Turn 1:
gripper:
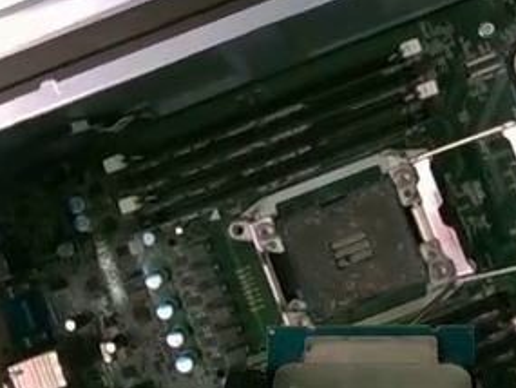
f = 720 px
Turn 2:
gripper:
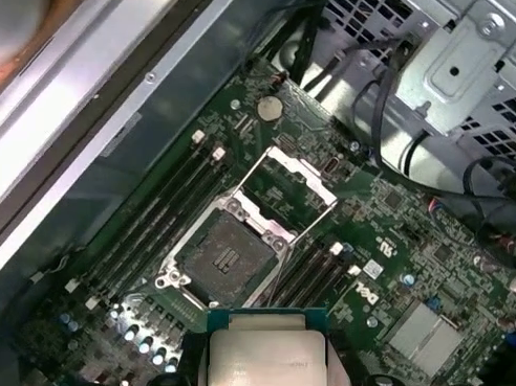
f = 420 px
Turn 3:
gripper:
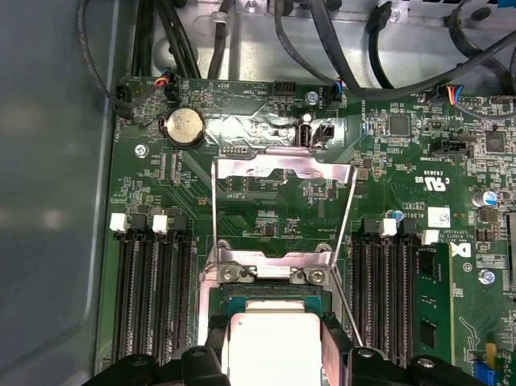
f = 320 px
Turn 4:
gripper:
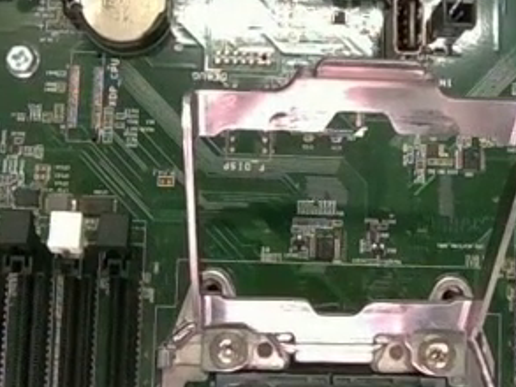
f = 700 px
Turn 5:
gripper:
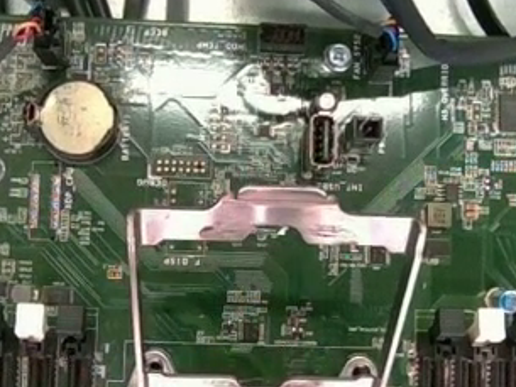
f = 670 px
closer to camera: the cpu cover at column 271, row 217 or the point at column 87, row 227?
the cpu cover at column 271, row 217
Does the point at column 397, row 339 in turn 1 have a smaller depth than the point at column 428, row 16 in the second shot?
yes
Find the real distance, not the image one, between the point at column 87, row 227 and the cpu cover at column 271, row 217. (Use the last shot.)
67 millimeters
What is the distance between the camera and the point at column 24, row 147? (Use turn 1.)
303 millimeters
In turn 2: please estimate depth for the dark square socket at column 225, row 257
326 millimeters
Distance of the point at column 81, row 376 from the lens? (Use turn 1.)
359 millimeters
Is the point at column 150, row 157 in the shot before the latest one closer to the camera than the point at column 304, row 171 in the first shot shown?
yes
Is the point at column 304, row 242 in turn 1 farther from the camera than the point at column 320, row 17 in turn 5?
yes
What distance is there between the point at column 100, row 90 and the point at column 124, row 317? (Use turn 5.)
61 millimeters
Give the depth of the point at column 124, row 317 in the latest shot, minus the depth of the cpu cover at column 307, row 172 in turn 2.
-108 millimeters
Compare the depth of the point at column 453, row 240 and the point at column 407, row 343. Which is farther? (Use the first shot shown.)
the point at column 453, row 240
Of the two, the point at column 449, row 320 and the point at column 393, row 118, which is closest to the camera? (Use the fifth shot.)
the point at column 449, row 320
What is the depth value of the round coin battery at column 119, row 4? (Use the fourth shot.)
161 millimeters
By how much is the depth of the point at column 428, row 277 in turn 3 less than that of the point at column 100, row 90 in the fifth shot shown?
24 millimeters
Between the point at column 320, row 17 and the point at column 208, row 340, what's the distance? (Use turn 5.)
103 millimeters
